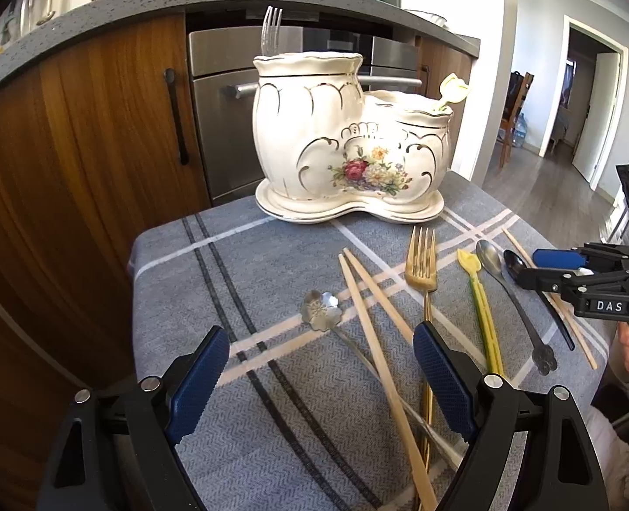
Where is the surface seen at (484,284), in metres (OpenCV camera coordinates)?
(0.146, 0.025, 0.198)

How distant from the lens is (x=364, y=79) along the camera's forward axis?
1.454 feet

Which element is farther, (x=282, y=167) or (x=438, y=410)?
(x=282, y=167)

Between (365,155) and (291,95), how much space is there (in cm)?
7.3

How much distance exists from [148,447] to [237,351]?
116 millimetres

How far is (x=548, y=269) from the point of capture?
15.6 centimetres

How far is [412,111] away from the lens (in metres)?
0.167

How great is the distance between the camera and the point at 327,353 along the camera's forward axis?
0.521 ft

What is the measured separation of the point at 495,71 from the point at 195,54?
3.390 ft

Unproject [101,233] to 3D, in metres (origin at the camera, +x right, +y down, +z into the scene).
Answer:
(-0.334, -0.034, 0.323)

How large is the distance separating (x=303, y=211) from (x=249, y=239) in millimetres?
55

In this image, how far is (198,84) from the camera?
0.309 m

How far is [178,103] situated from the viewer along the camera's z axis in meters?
0.307

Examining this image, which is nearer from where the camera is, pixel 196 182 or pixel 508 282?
pixel 508 282

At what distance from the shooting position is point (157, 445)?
0.045 meters

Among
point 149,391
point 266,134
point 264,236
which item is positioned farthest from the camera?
point 264,236

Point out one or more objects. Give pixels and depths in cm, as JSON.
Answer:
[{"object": "gold fork", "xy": [422, 270], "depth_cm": 20.9}, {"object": "white ceramic two-pot holder", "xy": [343, 143], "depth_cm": 18.4}, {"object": "flower-shaped spoon", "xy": [322, 311], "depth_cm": 17.9}, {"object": "grey plaid cloth", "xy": [234, 274], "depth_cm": 20.5}, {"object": "yellow spoon", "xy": [481, 300], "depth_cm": 17.8}]

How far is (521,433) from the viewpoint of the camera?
0.340 ft
